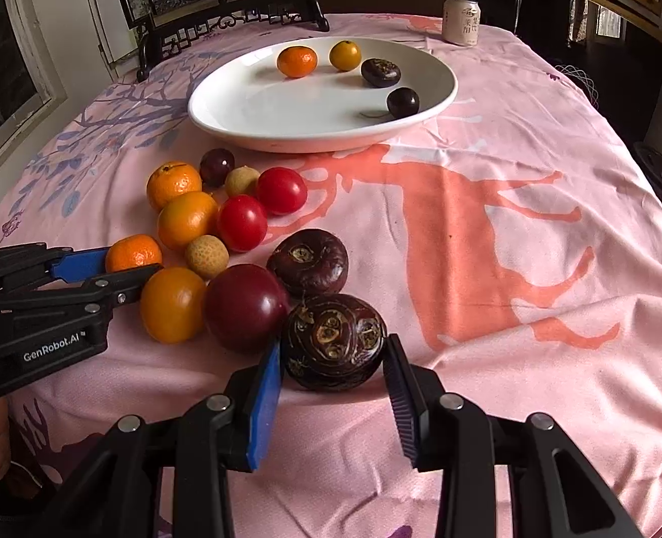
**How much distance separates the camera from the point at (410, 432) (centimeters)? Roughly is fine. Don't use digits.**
Seven centimetres

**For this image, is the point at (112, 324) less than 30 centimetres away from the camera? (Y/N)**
Y

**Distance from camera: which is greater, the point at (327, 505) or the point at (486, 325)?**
The point at (486, 325)

